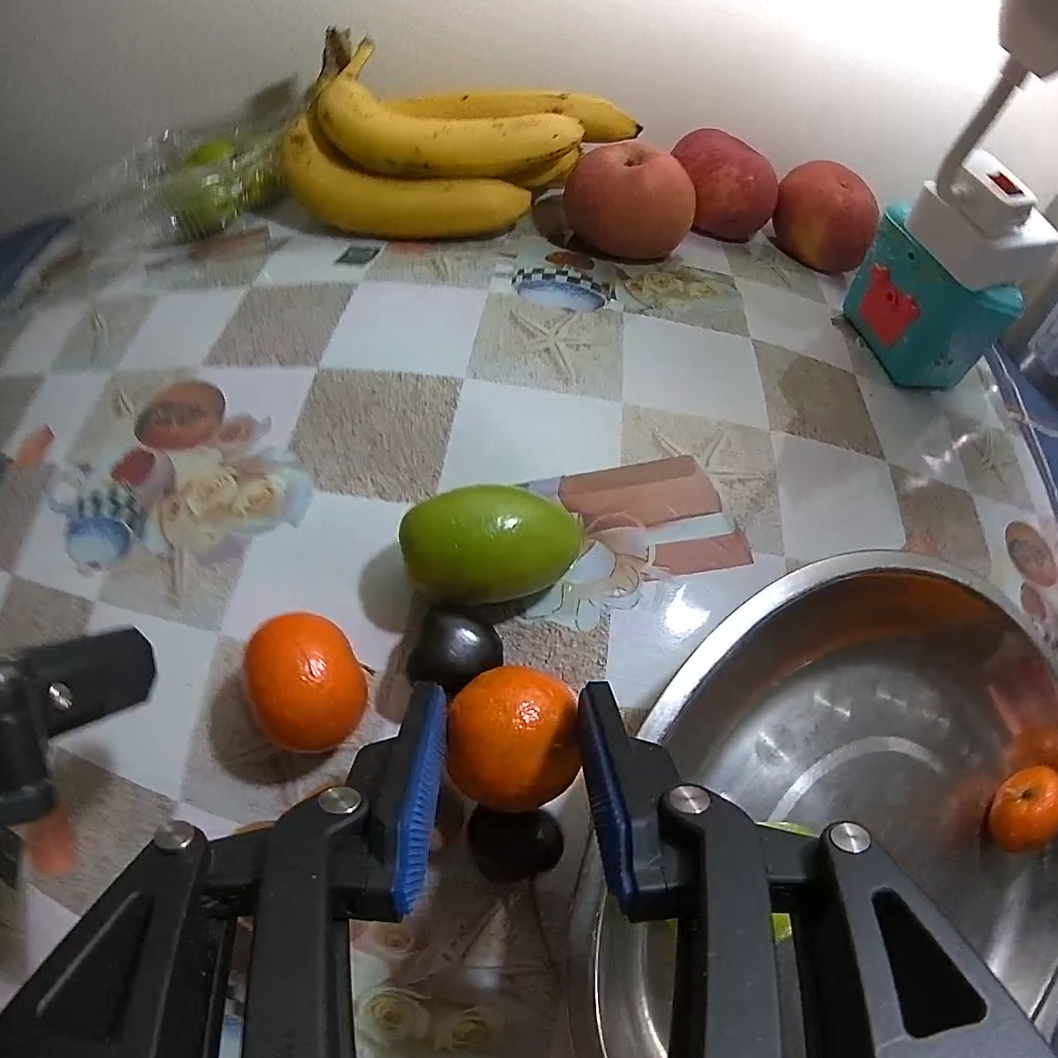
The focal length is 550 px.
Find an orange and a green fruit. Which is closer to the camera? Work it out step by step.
Orange: pixel (515, 719), depth ≈ 12.2 cm
Green fruit: pixel (480, 543), depth ≈ 15.6 cm
Compare the depths: 12.2 < 15.6
Closer: orange
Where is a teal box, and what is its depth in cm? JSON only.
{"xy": [925, 326], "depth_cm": 20.1}
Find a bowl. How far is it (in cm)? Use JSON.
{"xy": [876, 691], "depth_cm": 16.7}
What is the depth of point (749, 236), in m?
0.298
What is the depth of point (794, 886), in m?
0.065
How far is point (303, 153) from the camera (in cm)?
24.9
